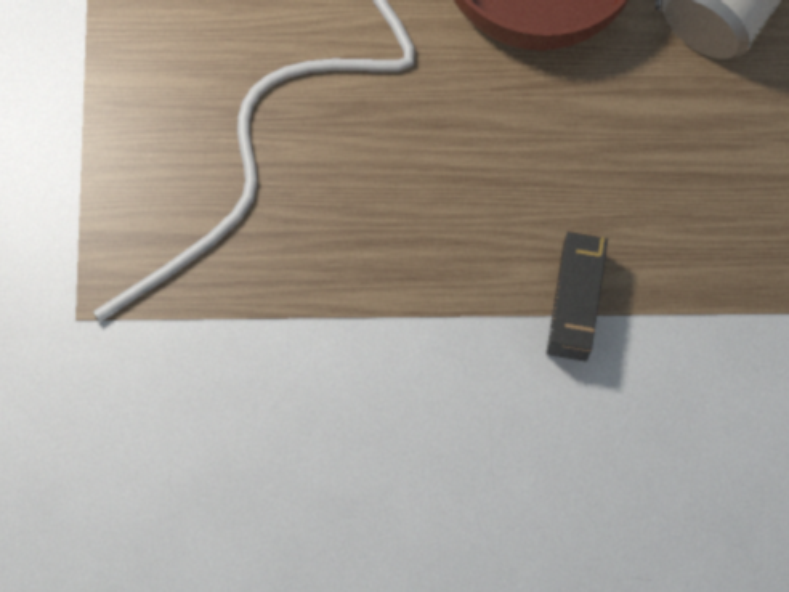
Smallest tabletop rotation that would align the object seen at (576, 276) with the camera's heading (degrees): 7
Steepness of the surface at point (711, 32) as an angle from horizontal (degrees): 90
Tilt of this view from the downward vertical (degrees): 19
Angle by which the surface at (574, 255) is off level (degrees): 0
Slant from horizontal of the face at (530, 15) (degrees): 0
